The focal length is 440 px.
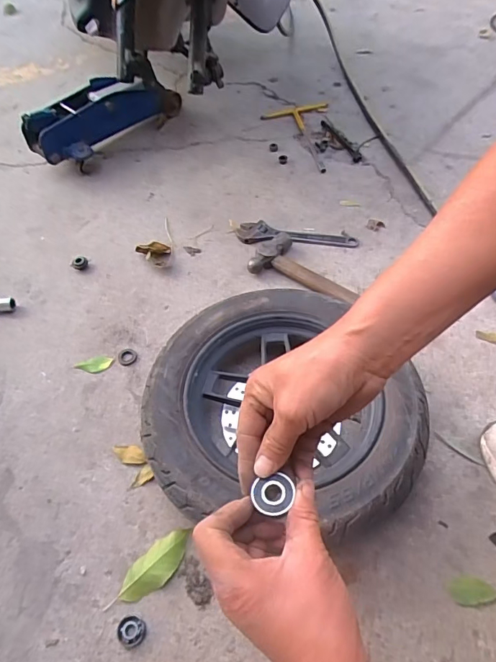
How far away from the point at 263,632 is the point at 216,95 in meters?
1.22

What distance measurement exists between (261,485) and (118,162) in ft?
3.05

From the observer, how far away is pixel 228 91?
117.2 cm

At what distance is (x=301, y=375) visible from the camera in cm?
29.4

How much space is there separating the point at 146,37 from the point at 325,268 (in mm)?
609

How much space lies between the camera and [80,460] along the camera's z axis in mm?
631

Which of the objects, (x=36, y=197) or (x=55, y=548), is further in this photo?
(x=36, y=197)

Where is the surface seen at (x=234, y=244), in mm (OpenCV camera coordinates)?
(-27, -173, 877)

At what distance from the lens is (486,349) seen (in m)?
0.72

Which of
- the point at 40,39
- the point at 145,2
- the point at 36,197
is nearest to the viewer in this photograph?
the point at 145,2

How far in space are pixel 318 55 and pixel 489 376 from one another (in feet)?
3.35

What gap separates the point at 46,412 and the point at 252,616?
534mm

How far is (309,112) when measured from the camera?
1.11 meters

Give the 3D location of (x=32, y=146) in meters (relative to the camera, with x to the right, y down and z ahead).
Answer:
(-0.481, -0.411, 0.971)

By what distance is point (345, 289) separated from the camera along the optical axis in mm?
779

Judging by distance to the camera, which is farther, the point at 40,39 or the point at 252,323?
the point at 40,39

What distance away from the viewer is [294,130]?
108.1 cm

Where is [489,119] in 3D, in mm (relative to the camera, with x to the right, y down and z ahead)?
(576, -504, 1052)

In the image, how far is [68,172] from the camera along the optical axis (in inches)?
39.75

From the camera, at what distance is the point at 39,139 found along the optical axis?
0.95 metres

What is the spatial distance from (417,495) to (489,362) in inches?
10.22

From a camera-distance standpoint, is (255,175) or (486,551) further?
(255,175)

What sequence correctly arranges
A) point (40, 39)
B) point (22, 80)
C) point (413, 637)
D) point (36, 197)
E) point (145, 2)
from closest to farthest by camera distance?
point (413, 637) → point (145, 2) → point (36, 197) → point (22, 80) → point (40, 39)
